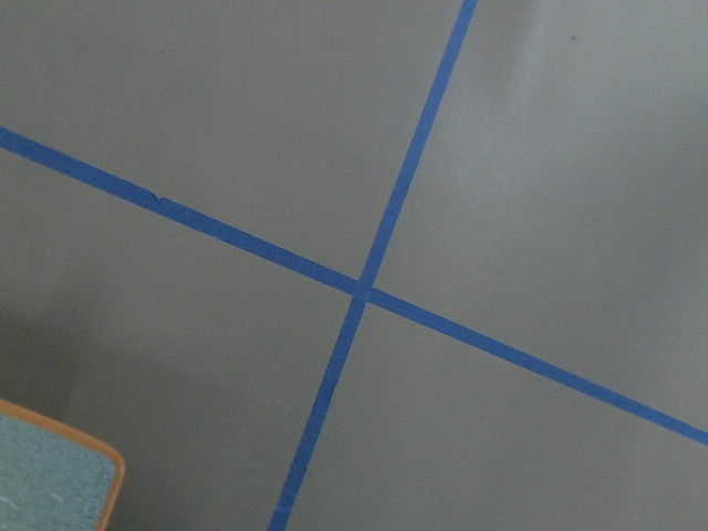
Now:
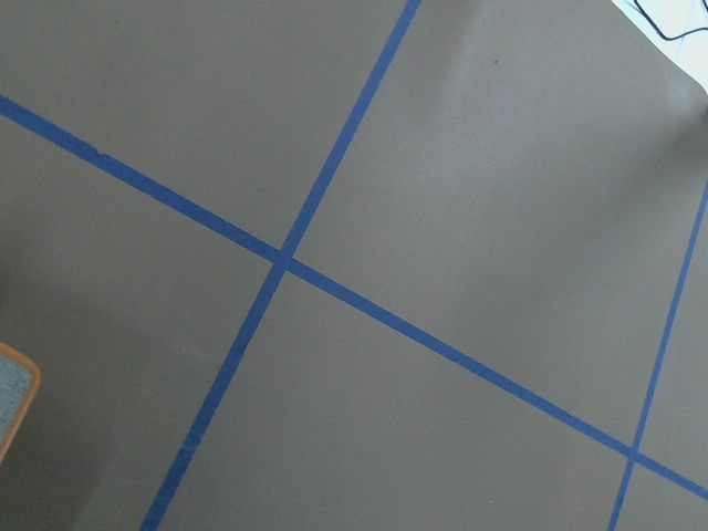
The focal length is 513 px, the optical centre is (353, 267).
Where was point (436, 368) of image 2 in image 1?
[540, 391]
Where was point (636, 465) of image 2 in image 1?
out of view
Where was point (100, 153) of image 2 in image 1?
[157, 197]
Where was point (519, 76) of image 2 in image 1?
[600, 50]
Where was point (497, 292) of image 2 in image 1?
[598, 298]
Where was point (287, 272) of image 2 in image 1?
[368, 304]
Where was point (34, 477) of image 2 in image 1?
out of view
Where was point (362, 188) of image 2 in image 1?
[440, 200]
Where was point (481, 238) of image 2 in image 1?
[576, 239]
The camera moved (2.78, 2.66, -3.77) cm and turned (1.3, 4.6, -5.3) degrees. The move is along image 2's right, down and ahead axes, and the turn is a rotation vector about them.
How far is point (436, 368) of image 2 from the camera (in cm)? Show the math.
Match in image 1: (540, 391)
Lens distortion: small
With the camera's turn undone = (540, 391) rotated by (-1.3, -4.6, 5.3) degrees = (483, 415)
Disparity in x = 483 - 436 = 47 px
Pixels from centre = 483 - 353 = 130 px
Depth = (focal length * move right - pixels from centre * move ahead) / disparity = (513 * 2.78 - 130 * (-3.77)) / 47 = (1426.14 - (-490.1)) / 47 = 1916.24 / 47 = 40.8 cm
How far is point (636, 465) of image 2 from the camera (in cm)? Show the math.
Match in image 1: out of view, so can't triangulate
Estimated depth ≈ 50.4 cm
